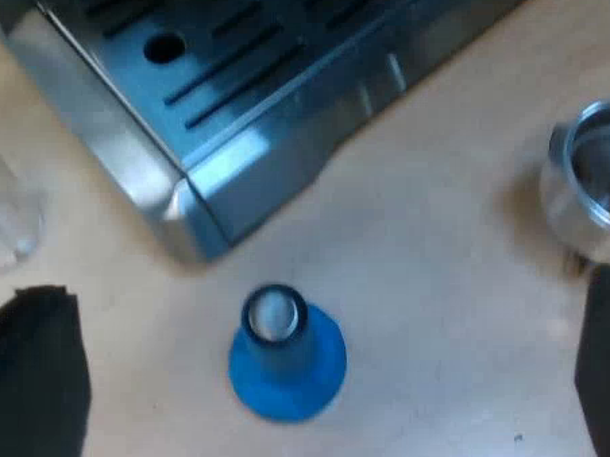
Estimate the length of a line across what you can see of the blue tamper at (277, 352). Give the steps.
Physical size ≈ 4.9 cm
Endpoints: (234, 339), (344, 374)
Size in the image = sqrt((344 - 234)^2 + (374 - 339)^2) = 115 px
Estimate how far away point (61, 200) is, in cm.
40.2
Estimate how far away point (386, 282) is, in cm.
37.4
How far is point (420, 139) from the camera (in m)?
0.406
